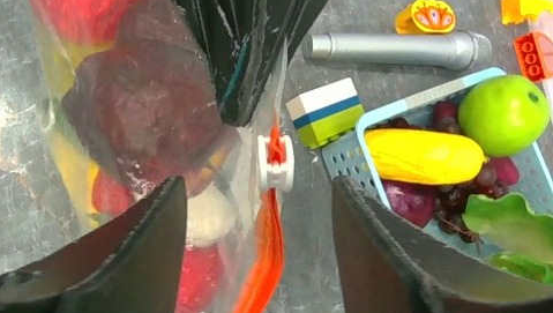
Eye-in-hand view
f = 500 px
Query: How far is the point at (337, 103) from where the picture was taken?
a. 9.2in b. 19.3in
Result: b. 19.3in
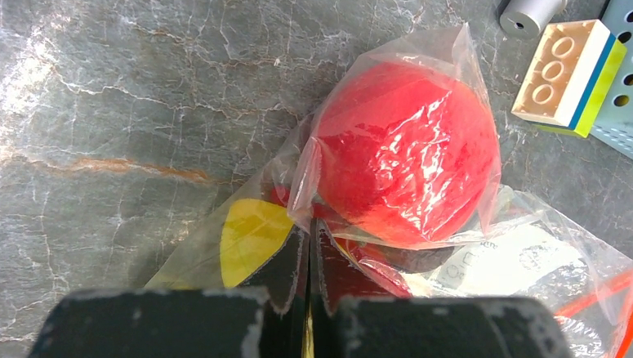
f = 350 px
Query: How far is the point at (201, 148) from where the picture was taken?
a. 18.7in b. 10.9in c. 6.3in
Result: c. 6.3in
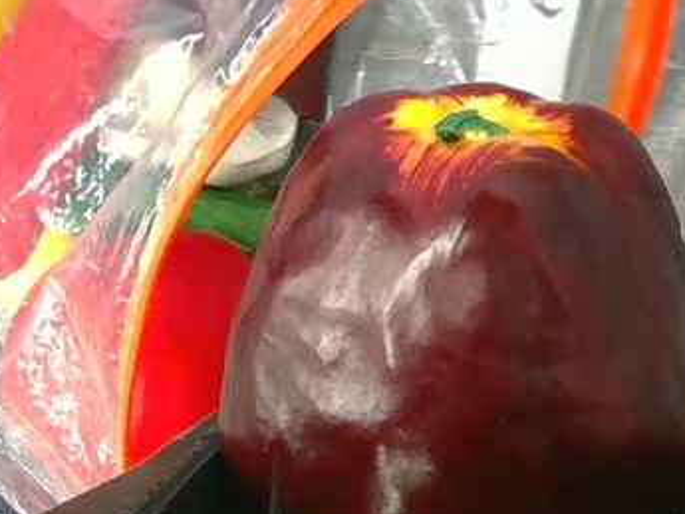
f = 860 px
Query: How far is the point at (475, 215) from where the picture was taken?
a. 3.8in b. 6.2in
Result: a. 3.8in
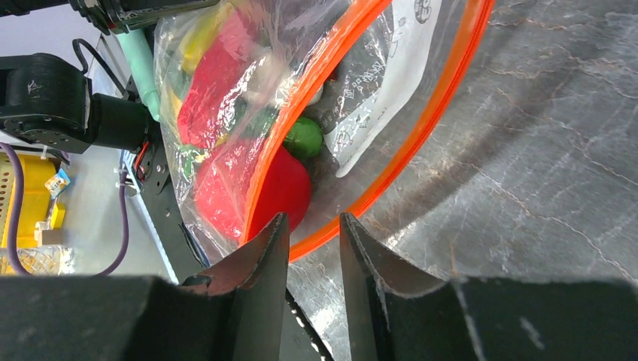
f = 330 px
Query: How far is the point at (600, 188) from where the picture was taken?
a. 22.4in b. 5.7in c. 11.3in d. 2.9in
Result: b. 5.7in
